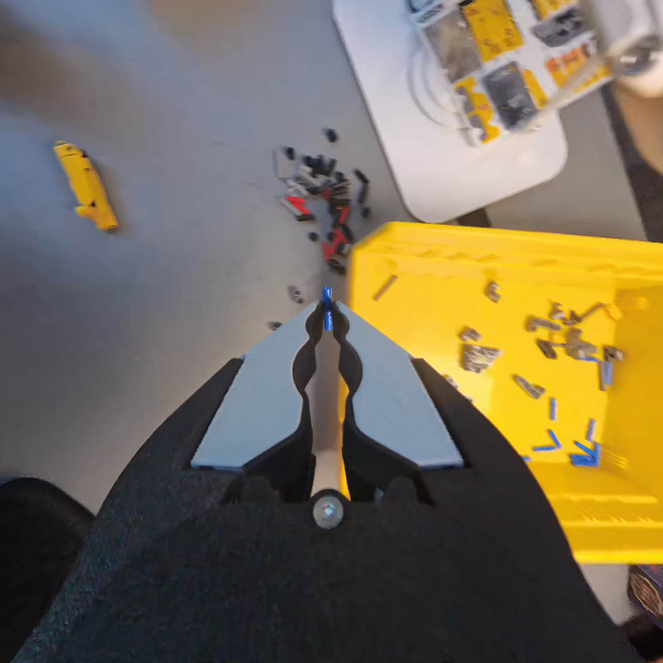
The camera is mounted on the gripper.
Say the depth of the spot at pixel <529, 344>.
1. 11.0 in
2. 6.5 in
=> 1.
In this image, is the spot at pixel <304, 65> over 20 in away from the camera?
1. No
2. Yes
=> 1.
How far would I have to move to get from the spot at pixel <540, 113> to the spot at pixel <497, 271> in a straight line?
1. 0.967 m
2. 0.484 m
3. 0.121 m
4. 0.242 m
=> 3.
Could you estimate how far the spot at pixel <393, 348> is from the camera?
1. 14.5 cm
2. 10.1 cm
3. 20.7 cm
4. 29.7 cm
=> 2.
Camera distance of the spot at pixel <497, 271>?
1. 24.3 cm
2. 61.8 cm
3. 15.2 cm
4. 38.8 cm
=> 1.
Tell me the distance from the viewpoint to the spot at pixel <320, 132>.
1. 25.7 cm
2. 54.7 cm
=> 1.
